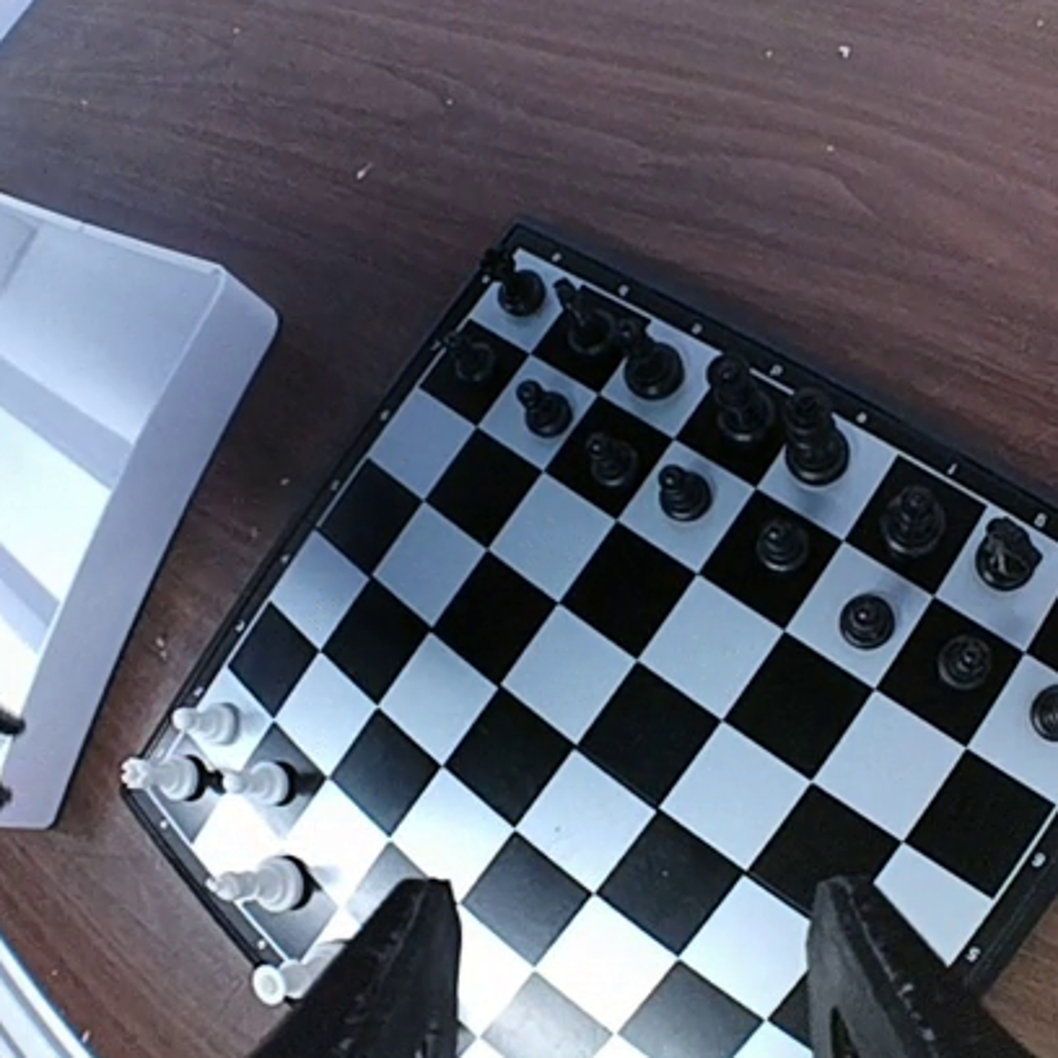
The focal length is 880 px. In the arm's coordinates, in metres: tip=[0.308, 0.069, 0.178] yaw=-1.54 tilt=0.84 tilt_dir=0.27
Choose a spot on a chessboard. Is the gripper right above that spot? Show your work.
Chessboard: at (644, 634)
Spot straight below the gripper: (776, 851)
Gap right in the picture ≈ -0.037 m
Gap up in the picture ≈ 0.066 m
Picture right, in the arm's axes = (cos(yaw), sin(yaw)) = (cos(-1.54), sin(-1.54)) = (0.031, -1.000)
Picture up, in the arm's axes = (-sin(yaw), cos(yaw)) = (1.000, 0.031)
Move = gap right · picture right + gap up · picture up = -0.037 · (0.031, -1.000) + 0.066 · (1.000, 0.031) = (0.065, 0.039) m
Goal = tip + move = (0.308, 0.069) + (0.065, 0.039) = (0.373, 0.108) m
Length of the move = √(0.065² + 0.039²) = 0.076 m
Lined up (within 0.02 m)? 0.076 ≥ 0.02, so no
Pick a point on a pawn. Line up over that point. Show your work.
Pawn: at (545, 405)
Spot straight below the gripper: (776, 851)
Gap right in the picture ≈ -0.066 m
Gap up in the picture ≈ 0.142 m
Picture right, in the arm's axes = (cos(yaw), sin(yaw)) = (cos(-1.54), sin(-1.54)) = (0.031, -1.000)
Picture up, in the arm's axes = (-sin(yaw), cos(yaw)) = (1.000, 0.031)
Move = gap right · picture right + gap up · picture up = -0.066 · (0.031, -1.000) + 0.142 · (1.000, 0.031) = (0.140, 0.070) m
Goal = tip + move = (0.308, 0.069) + (0.140, 0.070) = (0.448, 0.139) m
Length of the move = √(0.140² + 0.070²) = 0.157 m
Lined up before moving (within 0.02 m)? 0.157 ≥ 0.02, so no
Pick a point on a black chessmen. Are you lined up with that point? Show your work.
Black chessmen: at (818, 449)
Spot straight below the gripper: (776, 851)
Gap right in the picture ≈ 0.021 m
Gap up in the picture ≈ 0.113 m
Picture right, in the arm's axes = (cos(yaw), sin(yaw)) = (cos(-1.54), sin(-1.54)) = (0.031, -1.000)
Picture up, in the arm's axes = (-sin(yaw), cos(yaw)) = (1.000, 0.031)
Move = gap right · picture right + gap up · picture up = 0.021 · (0.031, -1.000) + 0.113 · (1.000, 0.031) = (0.114, -0.017) m
Goal = tip + move = (0.308, 0.069) + (0.114, -0.017) = (0.422, 0.052) m
Length of the move = √(0.114² + (-0.017)²) = 0.115 m
Lined up (within 0.02 m)? 0.115 ≥ 0.02, so no
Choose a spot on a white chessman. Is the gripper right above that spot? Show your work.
White chessman: at (276, 885)
Spot straight below the gripper: (776, 851)
Gap right in the picture ≈ -0.165 m
Gap up in the picture ≈ -0.018 m
Picture right, in the arm's axes = (cos(yaw), sin(yaw)) = (cos(-1.54), sin(-1.54)) = (0.031, -1.000)
Picture up, in the arm's axes = (-sin(yaw), cos(yaw)) = (1.000, 0.031)
Move = gap right · picture right + gap up · picture up = -0.165 · (0.031, -1.000) + (-0.018) · (1.000, 0.031) = (-0.023, 0.164) m
Goal = tip + move = (0.308, 0.069) + (-0.023, 0.164) = (0.285, 0.233) m
Length of the move = √((-0.023)² + 0.164²) = 0.166 m
Lined up (within 0.02 m)? 0.166 ≥ 0.02, so no
